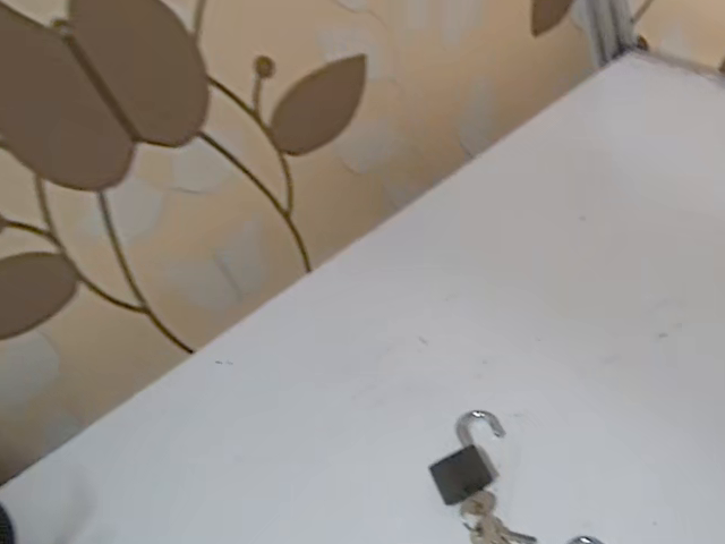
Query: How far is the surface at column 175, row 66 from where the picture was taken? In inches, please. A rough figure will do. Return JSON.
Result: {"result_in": 28}
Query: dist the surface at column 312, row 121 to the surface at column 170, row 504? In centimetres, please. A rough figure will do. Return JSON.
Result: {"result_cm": 35}
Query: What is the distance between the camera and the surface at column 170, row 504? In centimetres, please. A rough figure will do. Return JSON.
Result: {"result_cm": 57}
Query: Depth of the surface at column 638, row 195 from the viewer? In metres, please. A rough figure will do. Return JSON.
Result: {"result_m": 0.61}
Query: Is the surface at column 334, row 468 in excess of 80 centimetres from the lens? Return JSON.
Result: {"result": false}
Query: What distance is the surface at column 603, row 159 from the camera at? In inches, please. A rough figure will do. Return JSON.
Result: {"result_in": 27}
